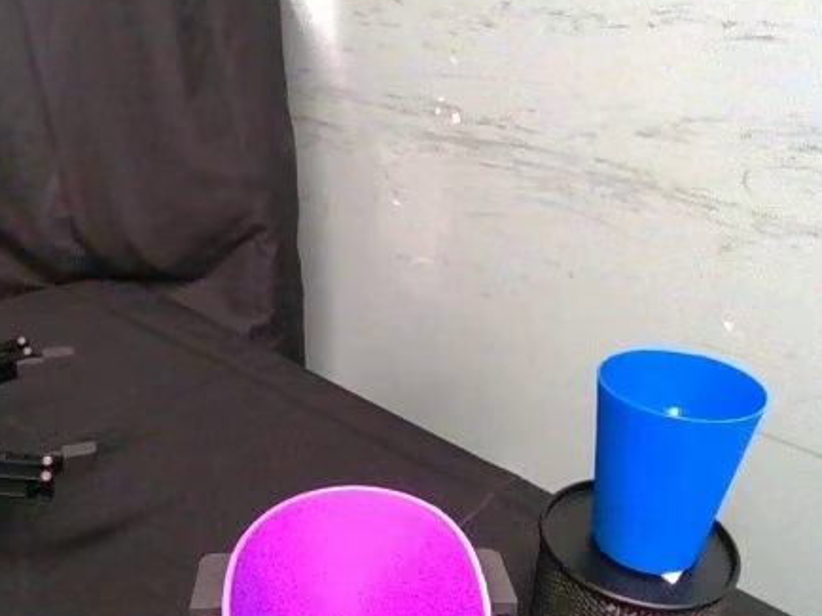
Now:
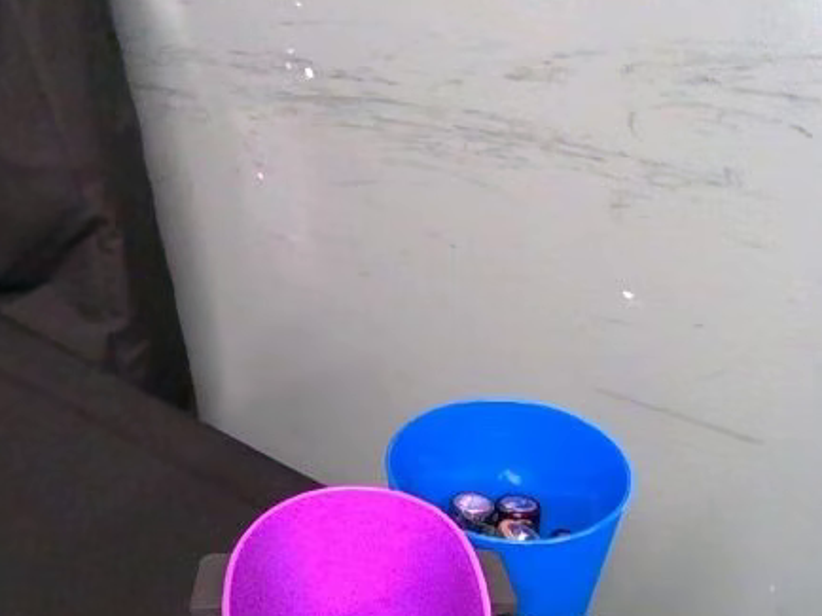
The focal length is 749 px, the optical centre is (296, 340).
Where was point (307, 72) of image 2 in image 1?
[454, 118]
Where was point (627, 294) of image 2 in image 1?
[727, 325]
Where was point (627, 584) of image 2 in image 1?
hidden
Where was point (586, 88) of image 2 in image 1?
[707, 148]
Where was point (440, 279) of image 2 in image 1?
[555, 303]
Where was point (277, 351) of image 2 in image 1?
[389, 360]
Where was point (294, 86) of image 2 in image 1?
[440, 128]
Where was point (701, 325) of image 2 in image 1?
[793, 355]
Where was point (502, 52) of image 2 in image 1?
[636, 113]
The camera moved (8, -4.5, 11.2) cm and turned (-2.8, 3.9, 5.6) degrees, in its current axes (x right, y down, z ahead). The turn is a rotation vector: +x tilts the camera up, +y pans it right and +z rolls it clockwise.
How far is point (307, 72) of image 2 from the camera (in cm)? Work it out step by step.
In image 1: (454, 118)
Lens distortion: small
Corrected for the turn = (454, 118) rotated by (2.8, -3.9, -5.6) degrees = (379, 68)
Parallax in x = 379 - 307 = 72 px
Pixels from centre = 379 - 296 = 83 px
Depth = (focal length × move right - pixels from centre × move ahead) / parallax = (749 × 8 - 83 × 11.2) / 72 = (5992 - 929.6) / 72 = 5062.4 / 72 = 70.3 cm
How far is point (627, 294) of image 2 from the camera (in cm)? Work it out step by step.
In image 1: (727, 325)
Lens distortion: small
Corrected for the turn = (727, 325) rotated by (2.8, -3.9, -5.6) degrees = (658, 251)
Parallax in y = 251 - 294 = -43 px
Pixels from centre = 251 - 340 = -89 px
Depth = (focal length × move down - pixels from centre × move ahead) / parallax = (749 × (-4.5) - (-89) × 11.2) / (-43) = (-3370.5 - (-996.8)) / (-43) = -2373.7 / (-43) = 55.2 cm
